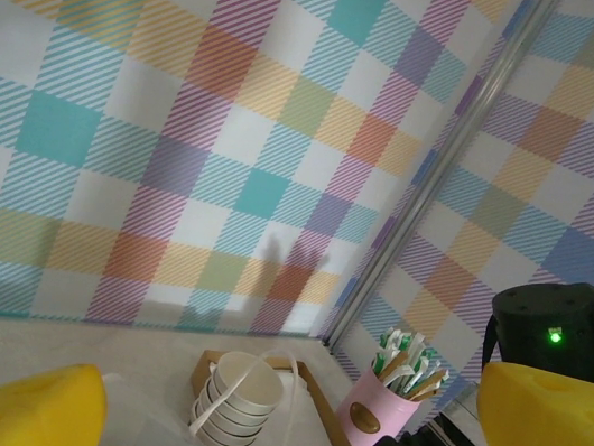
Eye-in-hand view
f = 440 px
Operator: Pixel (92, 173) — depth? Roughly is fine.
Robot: 0.64 m
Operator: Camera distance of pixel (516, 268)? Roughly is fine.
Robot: 0.85 m
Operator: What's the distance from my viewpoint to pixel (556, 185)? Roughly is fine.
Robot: 0.82 m
